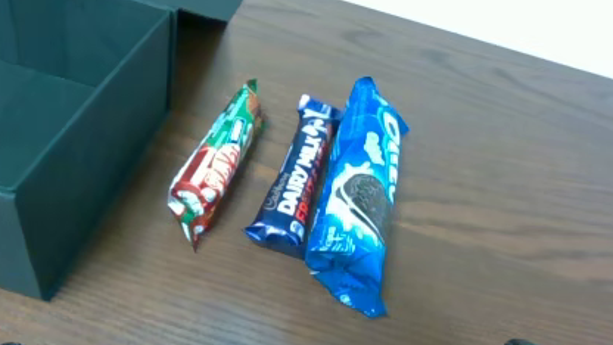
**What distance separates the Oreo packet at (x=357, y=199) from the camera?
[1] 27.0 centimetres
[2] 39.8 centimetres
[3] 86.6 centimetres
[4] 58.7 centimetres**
[1] 27.0 centimetres

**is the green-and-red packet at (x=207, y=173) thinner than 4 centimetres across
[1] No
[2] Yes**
[2] Yes

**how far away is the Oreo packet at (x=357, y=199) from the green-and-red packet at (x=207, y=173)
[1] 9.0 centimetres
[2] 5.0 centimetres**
[1] 9.0 centimetres

